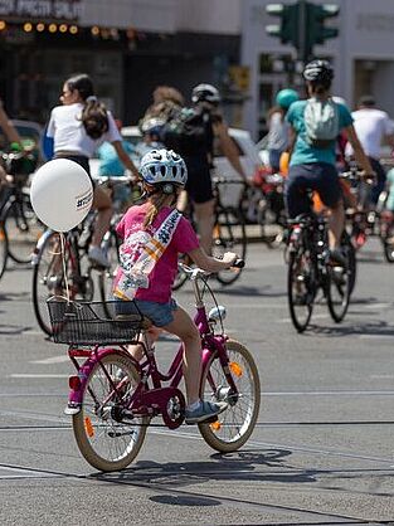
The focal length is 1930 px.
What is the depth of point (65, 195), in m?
9.156
